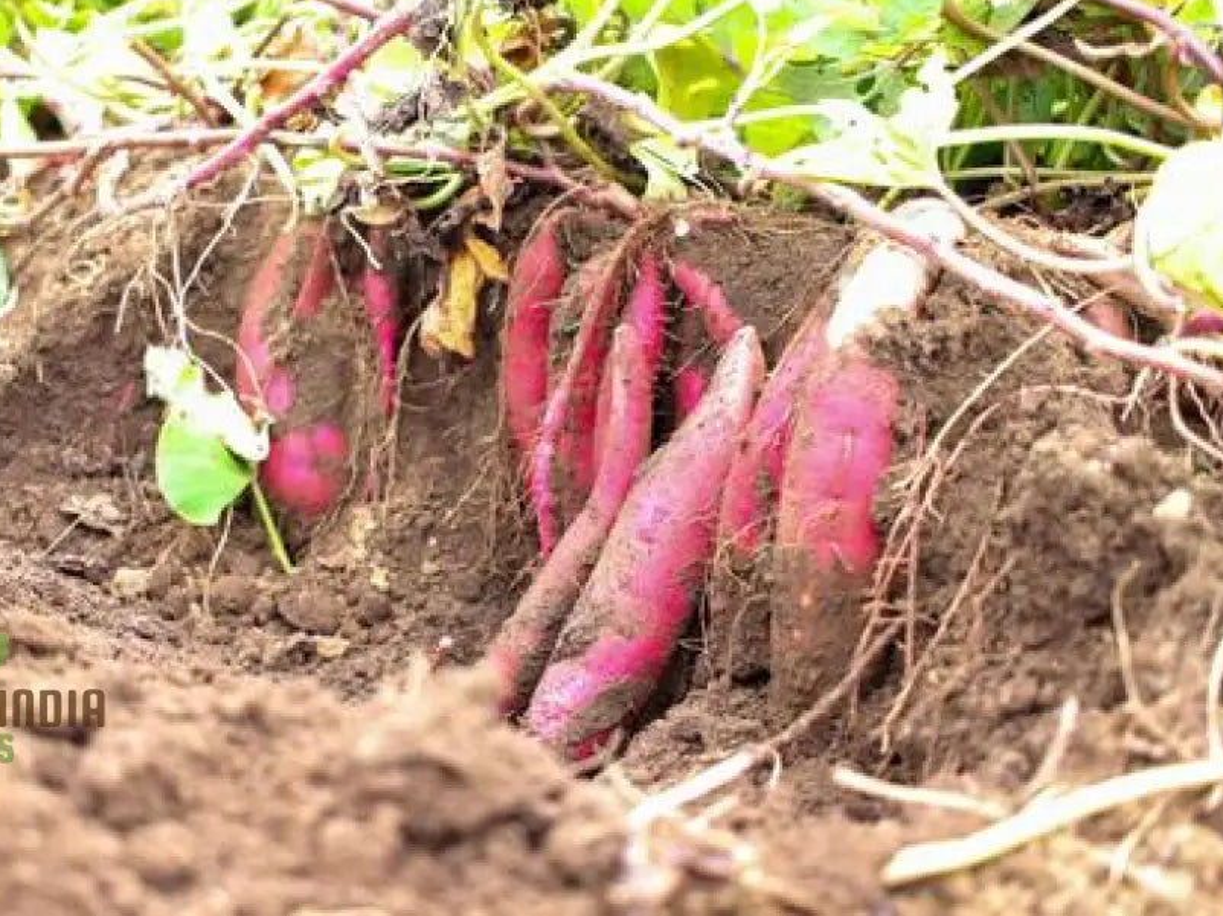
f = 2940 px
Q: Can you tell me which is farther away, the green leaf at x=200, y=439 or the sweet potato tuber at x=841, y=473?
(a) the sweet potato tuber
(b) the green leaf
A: (b) the green leaf
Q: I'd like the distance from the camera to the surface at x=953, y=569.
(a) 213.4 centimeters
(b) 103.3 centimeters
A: (b) 103.3 centimeters
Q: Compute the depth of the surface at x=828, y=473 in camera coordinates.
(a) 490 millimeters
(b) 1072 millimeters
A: (b) 1072 millimeters
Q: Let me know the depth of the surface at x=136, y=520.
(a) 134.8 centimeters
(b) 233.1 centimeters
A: (a) 134.8 centimeters
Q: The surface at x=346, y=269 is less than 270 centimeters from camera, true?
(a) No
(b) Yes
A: (b) Yes
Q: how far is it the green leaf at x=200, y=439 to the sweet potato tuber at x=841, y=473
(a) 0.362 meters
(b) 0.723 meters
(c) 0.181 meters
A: (a) 0.362 meters
